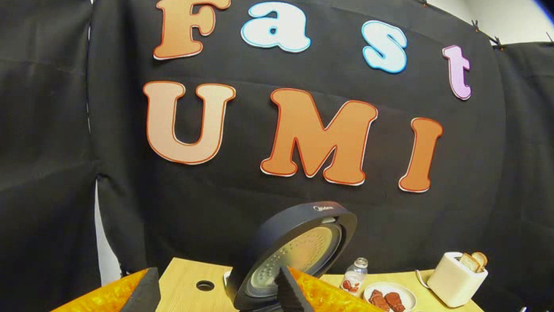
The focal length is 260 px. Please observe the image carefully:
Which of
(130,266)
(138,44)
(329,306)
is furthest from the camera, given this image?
(130,266)

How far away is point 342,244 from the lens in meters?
0.429

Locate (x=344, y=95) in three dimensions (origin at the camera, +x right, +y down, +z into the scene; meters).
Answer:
(0.232, -0.223, 0.804)

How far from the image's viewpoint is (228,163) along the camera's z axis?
793mm

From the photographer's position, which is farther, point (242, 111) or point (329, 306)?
point (242, 111)

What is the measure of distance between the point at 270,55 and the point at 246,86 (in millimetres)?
150

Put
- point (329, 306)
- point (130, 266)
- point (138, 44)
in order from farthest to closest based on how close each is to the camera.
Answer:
point (130, 266) > point (138, 44) > point (329, 306)

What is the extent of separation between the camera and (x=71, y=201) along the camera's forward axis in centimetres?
62.5

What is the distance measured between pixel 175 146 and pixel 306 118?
43.9cm

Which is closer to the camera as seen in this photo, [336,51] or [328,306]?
[328,306]

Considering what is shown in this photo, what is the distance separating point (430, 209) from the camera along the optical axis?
2.876ft

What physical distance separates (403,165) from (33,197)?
1196mm

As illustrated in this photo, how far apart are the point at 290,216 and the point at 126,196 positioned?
2.542 feet

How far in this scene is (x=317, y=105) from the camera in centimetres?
79.1

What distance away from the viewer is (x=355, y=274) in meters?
0.577

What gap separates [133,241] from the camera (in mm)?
856

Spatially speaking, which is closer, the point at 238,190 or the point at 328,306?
the point at 328,306

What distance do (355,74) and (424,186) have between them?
1.737ft

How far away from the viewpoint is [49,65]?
512 mm

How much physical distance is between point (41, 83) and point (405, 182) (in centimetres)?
127.3

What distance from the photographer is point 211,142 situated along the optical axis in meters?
0.785

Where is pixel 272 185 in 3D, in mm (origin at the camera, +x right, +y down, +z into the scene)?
(-12, 106, 806)

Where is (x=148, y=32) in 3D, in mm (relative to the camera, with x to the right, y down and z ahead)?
(-432, -525, 740)
